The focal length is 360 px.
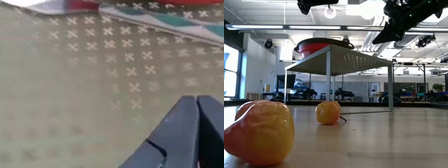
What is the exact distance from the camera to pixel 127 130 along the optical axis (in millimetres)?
191

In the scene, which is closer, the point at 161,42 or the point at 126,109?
the point at 126,109

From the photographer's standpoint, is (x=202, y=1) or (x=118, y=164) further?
(x=202, y=1)

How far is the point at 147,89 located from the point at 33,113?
0.06 metres

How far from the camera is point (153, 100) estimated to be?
0.20 meters

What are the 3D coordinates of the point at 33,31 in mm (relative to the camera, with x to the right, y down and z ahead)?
(-48, -33, 232)

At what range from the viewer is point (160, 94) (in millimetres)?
203

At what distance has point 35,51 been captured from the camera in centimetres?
22.3

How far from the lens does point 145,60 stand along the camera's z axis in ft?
0.71

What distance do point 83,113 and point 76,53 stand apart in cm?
4.2

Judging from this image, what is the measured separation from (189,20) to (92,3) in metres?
0.07

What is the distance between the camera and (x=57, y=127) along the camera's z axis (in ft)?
0.63

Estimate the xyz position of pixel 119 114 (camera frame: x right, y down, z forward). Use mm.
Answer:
(5, 16, 197)

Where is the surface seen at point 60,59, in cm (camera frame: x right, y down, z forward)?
(-3.0, -1.5, 21.9)

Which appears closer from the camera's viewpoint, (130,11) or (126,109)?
(126,109)

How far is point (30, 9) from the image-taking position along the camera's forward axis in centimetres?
24.2

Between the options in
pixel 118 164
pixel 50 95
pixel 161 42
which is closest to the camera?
pixel 118 164

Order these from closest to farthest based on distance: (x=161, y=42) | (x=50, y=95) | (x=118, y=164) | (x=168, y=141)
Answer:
(x=168, y=141) < (x=118, y=164) < (x=50, y=95) < (x=161, y=42)

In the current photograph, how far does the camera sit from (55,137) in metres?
0.19

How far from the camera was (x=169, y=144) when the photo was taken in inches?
2.88

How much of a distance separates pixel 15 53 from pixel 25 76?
1.9cm

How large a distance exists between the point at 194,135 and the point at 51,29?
172 mm

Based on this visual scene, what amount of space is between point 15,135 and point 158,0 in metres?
0.12
